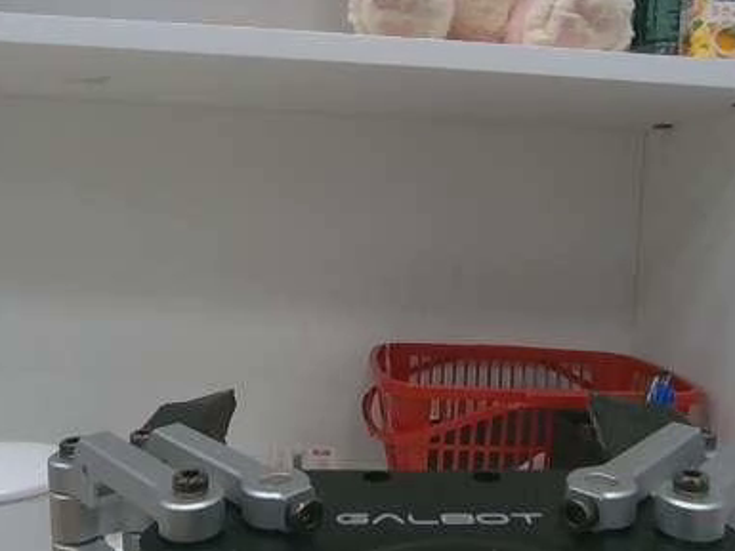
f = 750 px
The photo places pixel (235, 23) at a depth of 68.3 cm.
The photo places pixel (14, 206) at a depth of 69.0 cm.
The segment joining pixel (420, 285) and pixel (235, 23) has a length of 29.9 cm.
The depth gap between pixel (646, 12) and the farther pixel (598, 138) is 13.3 cm.
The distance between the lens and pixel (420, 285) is 70.7 cm.
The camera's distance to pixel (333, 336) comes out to 70.8 cm.
